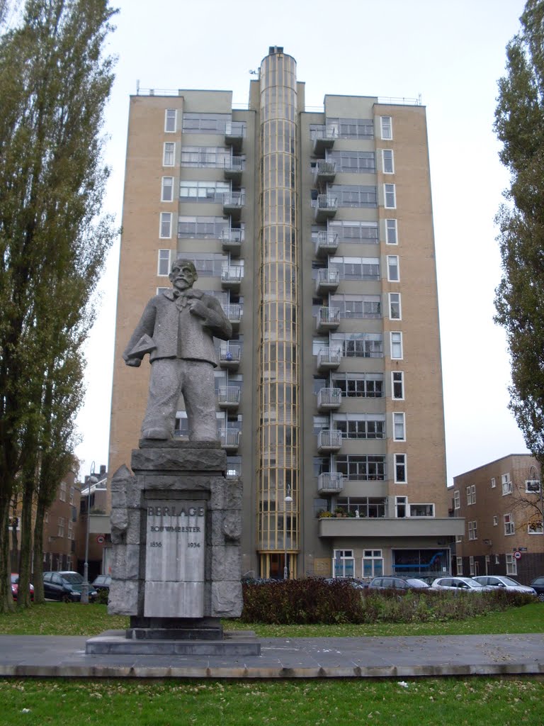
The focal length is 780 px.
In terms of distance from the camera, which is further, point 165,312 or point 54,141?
point 54,141

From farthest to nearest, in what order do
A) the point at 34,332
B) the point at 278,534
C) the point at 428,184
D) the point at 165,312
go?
1. the point at 428,184
2. the point at 278,534
3. the point at 34,332
4. the point at 165,312

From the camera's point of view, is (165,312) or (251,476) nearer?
(165,312)

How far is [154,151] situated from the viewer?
2234 inches

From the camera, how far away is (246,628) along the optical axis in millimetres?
19375

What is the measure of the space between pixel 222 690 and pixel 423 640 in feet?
20.3

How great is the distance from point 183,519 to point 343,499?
39861mm

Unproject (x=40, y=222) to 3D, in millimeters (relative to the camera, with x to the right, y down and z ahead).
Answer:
(-6963, -4233, 23594)

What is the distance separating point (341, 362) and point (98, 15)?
30.9m

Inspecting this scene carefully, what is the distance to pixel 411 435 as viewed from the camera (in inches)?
2052

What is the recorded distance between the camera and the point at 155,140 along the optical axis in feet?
187

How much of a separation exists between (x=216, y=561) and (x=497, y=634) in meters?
7.54

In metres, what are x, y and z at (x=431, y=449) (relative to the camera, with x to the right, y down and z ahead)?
(10.61, 5.74, 52.28)

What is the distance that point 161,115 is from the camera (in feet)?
189

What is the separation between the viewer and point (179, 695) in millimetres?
8820

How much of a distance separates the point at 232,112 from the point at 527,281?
128ft

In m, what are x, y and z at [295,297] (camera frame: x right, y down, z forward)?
(1.57, -4.45, 53.28)

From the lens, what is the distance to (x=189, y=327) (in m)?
13.1

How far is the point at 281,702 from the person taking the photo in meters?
8.70

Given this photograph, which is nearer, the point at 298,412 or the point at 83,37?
the point at 83,37

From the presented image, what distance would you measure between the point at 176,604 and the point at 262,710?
326cm

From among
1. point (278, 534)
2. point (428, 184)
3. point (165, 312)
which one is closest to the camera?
point (165, 312)

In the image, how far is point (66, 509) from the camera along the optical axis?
71.9m
